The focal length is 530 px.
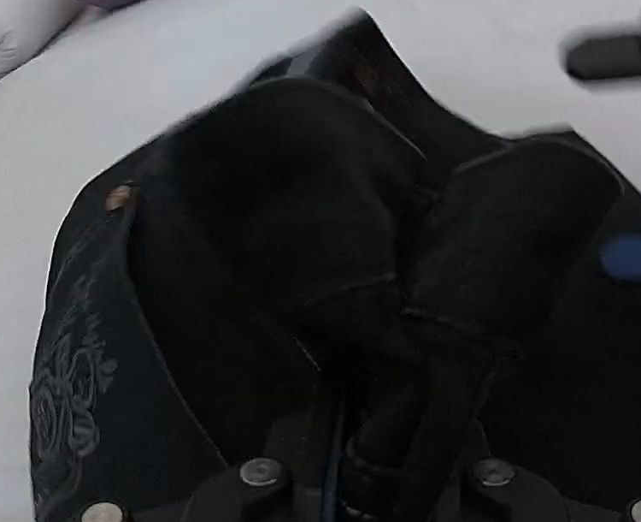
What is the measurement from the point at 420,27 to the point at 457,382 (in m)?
0.42

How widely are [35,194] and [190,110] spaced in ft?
0.48

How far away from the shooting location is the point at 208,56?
0.52 meters

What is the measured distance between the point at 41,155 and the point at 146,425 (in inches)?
15.69

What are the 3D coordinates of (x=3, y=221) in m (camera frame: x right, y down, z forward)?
(-0.256, -0.028, 0.367)

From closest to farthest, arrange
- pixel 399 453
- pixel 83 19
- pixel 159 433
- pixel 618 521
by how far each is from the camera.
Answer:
1. pixel 618 521
2. pixel 399 453
3. pixel 159 433
4. pixel 83 19

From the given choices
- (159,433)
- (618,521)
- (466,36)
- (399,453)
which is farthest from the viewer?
(466,36)

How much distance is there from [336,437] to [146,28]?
0.76 meters

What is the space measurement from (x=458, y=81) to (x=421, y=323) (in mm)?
296

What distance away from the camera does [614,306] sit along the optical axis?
16.8 centimetres

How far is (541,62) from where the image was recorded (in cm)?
34.0

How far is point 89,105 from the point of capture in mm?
502

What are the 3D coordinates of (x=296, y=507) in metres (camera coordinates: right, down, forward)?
(-0.004, 0.040, 0.079)

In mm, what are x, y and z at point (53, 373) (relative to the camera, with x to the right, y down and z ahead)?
(-95, 40, 166)

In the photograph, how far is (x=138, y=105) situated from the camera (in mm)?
460

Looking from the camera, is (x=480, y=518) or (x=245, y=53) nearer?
(x=480, y=518)

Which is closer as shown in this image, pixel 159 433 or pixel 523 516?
pixel 523 516

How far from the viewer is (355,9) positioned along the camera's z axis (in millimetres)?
524

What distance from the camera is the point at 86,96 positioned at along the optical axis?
52.7cm

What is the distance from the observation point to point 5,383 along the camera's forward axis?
0.762ft

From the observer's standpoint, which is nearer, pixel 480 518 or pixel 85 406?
pixel 480 518

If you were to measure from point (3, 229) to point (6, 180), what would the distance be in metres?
0.10

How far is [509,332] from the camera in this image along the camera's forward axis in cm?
8.9
